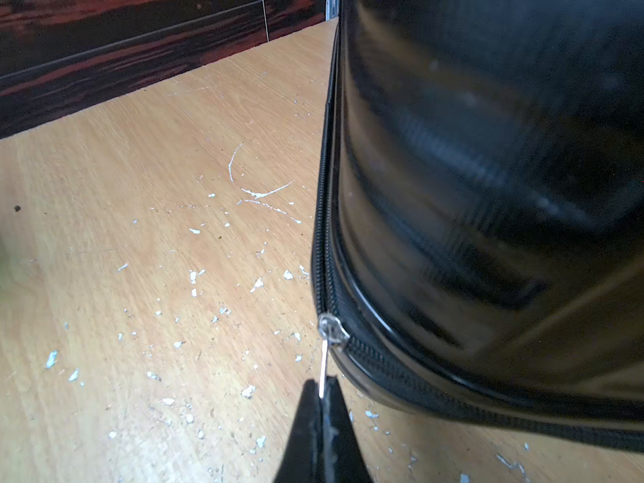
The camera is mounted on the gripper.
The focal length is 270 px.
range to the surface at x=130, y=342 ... 0.198 metres
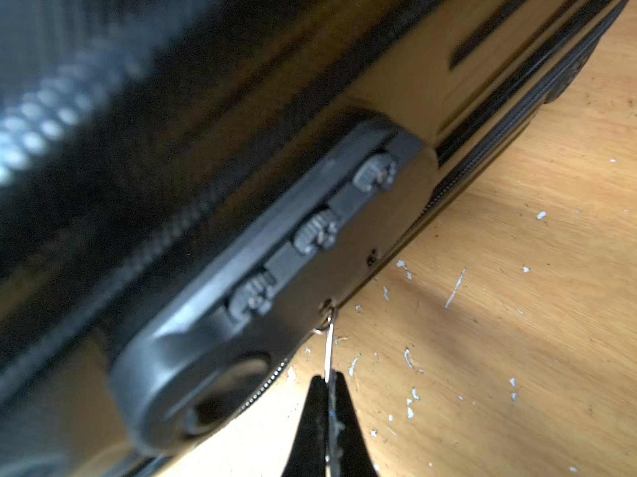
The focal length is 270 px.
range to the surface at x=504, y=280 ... 0.192 metres
